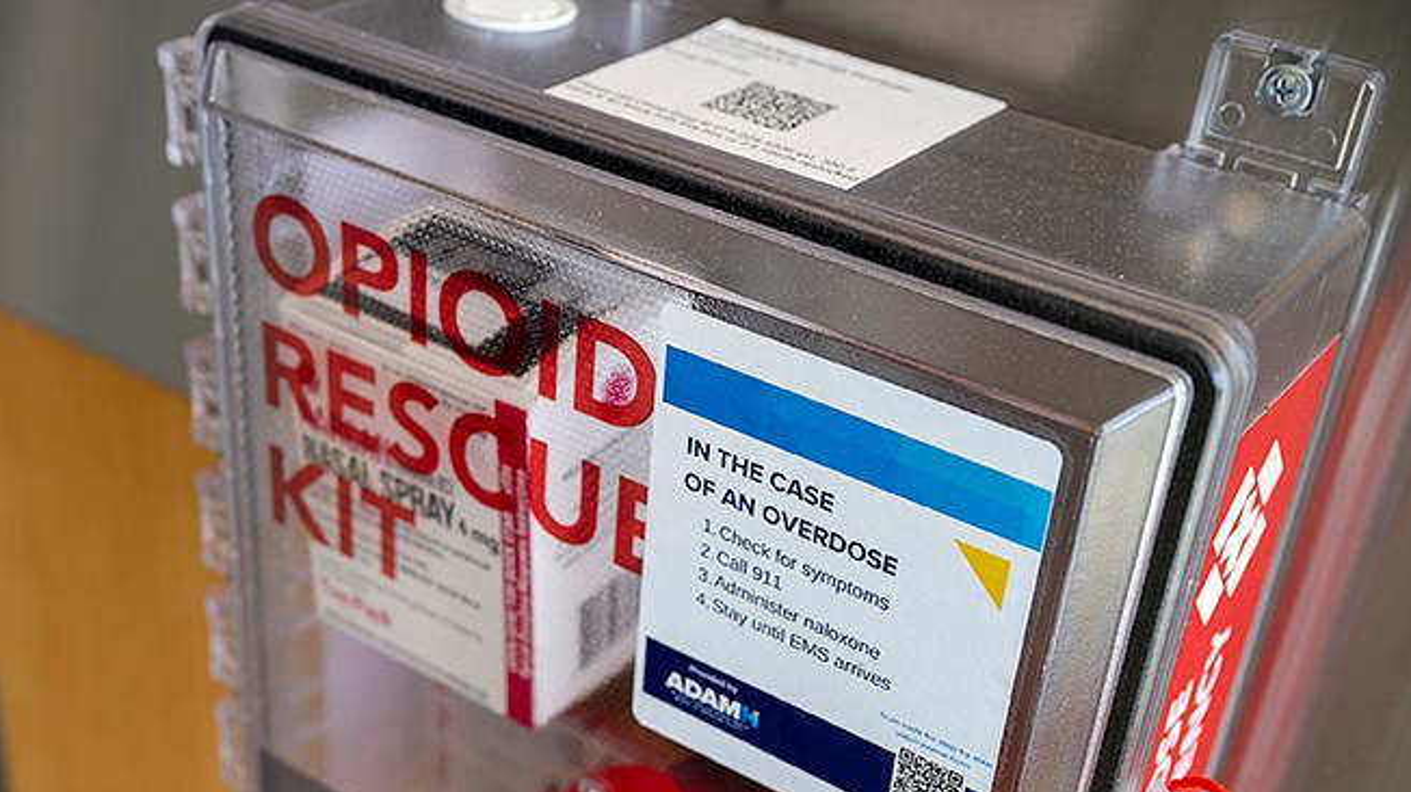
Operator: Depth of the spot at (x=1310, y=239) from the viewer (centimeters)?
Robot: The spot at (x=1310, y=239) sits about 58.5 centimeters away.
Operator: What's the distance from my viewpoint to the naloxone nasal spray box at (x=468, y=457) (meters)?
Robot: 0.663 meters from the camera.
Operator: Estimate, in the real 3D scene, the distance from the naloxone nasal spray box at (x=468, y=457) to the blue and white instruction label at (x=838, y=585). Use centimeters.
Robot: Best guess: 10.1 centimeters.
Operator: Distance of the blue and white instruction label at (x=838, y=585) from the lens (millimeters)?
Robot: Looks like 611 millimeters.
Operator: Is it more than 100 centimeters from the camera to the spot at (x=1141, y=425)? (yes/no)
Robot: no
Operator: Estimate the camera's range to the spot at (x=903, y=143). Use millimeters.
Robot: Close to 614 millimeters.
